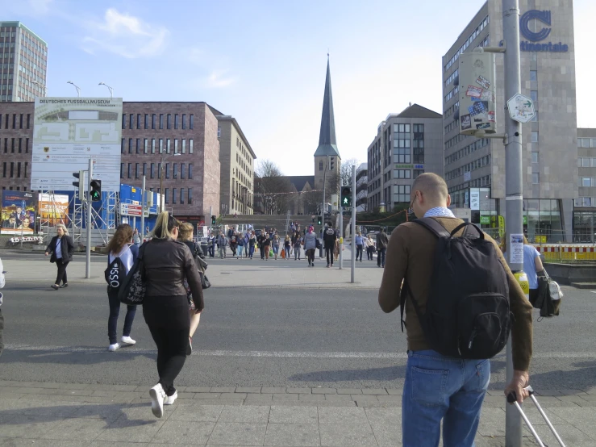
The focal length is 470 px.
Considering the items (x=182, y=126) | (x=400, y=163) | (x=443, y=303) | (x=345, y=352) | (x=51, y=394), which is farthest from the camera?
(x=400, y=163)

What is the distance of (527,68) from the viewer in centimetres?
5069

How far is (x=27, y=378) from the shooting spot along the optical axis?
5.16m

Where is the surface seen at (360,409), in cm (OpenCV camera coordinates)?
(56, 165, 418)

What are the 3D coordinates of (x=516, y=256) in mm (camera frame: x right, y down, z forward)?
(1574, 235, 3391)

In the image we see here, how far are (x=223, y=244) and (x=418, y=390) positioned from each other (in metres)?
26.5

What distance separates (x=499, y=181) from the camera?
51.9m

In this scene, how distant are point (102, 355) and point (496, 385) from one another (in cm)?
483

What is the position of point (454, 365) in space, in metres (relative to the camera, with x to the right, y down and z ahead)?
(0.70, 0.64, 2.12)

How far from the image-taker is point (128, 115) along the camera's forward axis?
6325 cm

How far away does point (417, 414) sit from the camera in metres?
2.14

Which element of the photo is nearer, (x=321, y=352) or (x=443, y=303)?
(x=443, y=303)

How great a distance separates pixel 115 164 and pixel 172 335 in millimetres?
29923

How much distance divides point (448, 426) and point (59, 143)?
113 ft

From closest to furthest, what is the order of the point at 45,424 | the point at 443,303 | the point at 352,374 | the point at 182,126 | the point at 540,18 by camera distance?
the point at 443,303, the point at 45,424, the point at 352,374, the point at 540,18, the point at 182,126

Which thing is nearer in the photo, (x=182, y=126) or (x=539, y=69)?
(x=539, y=69)

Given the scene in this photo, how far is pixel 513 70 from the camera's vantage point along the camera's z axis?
3.61 meters

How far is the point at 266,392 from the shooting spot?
4.71 meters

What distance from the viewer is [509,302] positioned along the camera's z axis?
86.4 inches

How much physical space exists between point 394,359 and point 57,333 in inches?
204

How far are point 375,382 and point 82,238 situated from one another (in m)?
30.7

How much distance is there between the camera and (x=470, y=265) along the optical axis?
6.56 ft

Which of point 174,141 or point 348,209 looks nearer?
point 348,209
